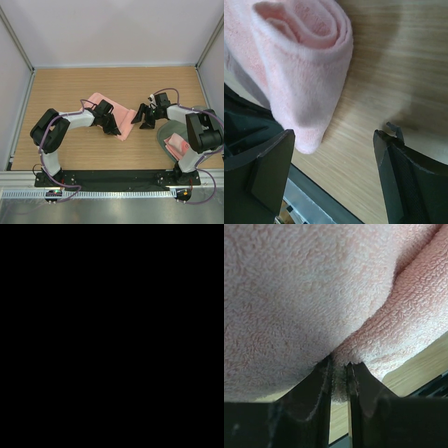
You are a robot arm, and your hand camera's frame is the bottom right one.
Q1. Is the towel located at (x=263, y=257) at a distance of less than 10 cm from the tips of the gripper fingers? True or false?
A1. true

